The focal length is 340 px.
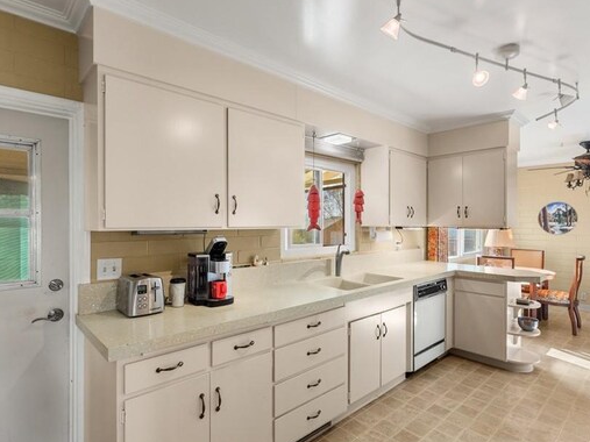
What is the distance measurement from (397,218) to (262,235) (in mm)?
1544

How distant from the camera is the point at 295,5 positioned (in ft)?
5.58

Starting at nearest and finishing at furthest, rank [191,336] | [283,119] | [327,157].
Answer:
[191,336], [283,119], [327,157]

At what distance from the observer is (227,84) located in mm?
2116

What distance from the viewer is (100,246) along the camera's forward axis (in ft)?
6.45

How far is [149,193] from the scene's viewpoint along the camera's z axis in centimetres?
183

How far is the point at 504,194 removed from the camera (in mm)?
3258

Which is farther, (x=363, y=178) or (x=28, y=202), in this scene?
(x=363, y=178)

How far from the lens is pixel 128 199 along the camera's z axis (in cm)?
177

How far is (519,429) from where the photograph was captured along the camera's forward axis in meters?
2.25

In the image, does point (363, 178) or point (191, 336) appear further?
point (363, 178)

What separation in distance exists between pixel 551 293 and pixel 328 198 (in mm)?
3591

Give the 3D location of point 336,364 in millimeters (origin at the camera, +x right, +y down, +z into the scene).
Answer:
(293, 986, 2303)

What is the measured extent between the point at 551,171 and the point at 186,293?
629 cm

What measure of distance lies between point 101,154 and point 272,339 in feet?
4.30

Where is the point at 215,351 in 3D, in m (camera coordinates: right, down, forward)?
(-0.39, 0.65, 1.71)

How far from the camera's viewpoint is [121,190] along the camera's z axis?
5.73ft

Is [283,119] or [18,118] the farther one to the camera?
[283,119]

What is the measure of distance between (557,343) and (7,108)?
5.38m

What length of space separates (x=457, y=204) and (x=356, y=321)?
201 cm

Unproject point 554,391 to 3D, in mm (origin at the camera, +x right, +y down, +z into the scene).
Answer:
(2212, 1450, 2746)

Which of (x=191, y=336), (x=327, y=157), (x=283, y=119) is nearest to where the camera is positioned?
(x=191, y=336)

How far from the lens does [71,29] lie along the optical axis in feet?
6.22
